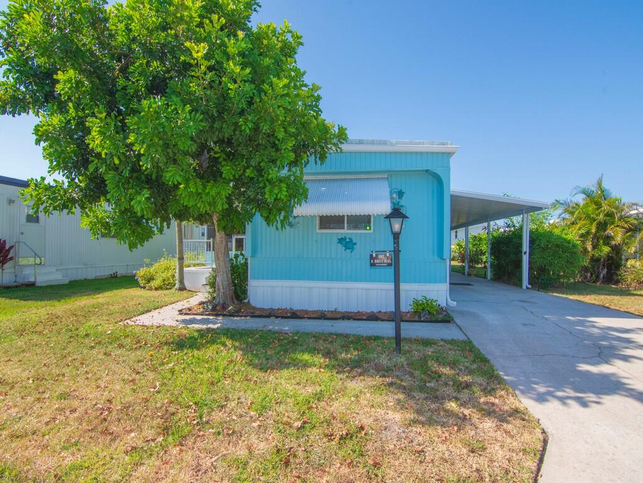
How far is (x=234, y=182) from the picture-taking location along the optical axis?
6.36 metres

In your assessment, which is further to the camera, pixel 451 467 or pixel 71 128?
pixel 71 128

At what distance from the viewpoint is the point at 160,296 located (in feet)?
33.6

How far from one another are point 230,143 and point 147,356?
155 inches

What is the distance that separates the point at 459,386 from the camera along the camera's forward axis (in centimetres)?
391

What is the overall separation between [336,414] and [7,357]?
5.22m

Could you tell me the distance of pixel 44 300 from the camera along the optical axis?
9578mm

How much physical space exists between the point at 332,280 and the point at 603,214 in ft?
40.5

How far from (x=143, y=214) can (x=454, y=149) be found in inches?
258

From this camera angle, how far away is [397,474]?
2.48 meters

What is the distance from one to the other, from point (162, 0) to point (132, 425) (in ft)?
20.3

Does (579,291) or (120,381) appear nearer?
(120,381)

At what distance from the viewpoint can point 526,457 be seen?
2.65 meters

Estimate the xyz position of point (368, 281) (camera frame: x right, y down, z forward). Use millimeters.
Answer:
(1129, 962, 7797)

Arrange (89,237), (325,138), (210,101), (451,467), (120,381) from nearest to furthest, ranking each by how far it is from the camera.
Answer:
1. (451,467)
2. (120,381)
3. (210,101)
4. (325,138)
5. (89,237)

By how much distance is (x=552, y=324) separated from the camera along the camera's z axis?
675cm

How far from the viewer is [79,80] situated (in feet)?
17.6

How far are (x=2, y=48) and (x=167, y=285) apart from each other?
7.93 metres

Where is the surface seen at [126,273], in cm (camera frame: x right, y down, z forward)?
(-1035, 172, 1716)

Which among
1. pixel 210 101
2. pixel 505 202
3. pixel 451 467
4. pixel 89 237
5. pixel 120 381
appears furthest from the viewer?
pixel 89 237

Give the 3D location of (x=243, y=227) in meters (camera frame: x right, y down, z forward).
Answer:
(-1.74, -0.31, 7.19)

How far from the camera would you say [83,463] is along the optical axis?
8.60ft

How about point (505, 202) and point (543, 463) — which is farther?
point (505, 202)
